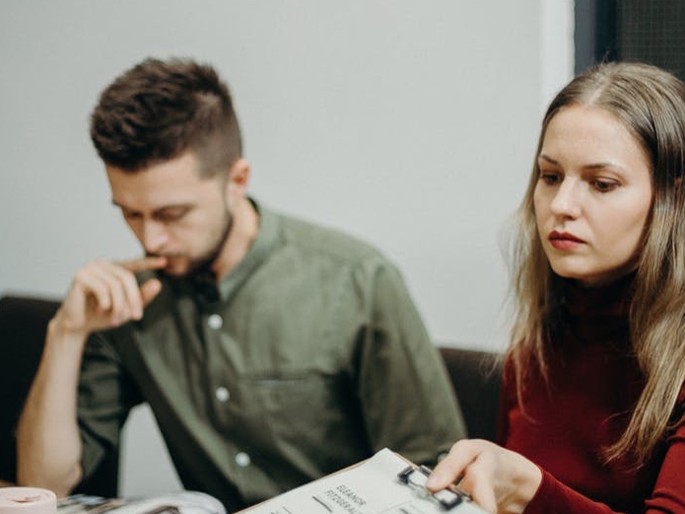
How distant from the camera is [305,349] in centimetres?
166

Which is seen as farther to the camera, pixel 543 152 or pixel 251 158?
pixel 251 158

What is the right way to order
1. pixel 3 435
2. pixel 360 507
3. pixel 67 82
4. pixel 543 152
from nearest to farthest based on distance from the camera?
pixel 360 507 → pixel 543 152 → pixel 3 435 → pixel 67 82

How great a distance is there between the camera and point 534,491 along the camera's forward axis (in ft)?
3.65

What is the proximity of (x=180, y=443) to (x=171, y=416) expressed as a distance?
0.05 metres

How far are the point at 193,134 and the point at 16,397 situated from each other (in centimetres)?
80

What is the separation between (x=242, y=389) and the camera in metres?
1.65

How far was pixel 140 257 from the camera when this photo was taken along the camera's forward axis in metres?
1.71

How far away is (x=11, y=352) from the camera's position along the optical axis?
2090mm

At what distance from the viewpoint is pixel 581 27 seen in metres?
1.92

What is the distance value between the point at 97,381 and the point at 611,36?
113 centimetres

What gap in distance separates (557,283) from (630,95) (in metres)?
0.29

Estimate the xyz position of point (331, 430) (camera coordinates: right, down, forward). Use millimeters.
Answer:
(-18, 288, 1644)

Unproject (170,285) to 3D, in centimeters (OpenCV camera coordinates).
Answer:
(-30, 5, 171)

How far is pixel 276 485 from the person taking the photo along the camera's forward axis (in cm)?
163

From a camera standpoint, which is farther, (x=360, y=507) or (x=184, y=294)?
(x=184, y=294)

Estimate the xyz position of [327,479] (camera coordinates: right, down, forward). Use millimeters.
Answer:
(-16, 237, 1052)

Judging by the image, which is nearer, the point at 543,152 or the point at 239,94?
the point at 543,152

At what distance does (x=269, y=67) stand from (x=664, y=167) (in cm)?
130

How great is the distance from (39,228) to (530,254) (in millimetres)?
1863

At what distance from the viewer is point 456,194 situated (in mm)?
2066

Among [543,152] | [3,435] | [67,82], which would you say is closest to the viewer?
[543,152]

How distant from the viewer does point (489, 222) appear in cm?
203
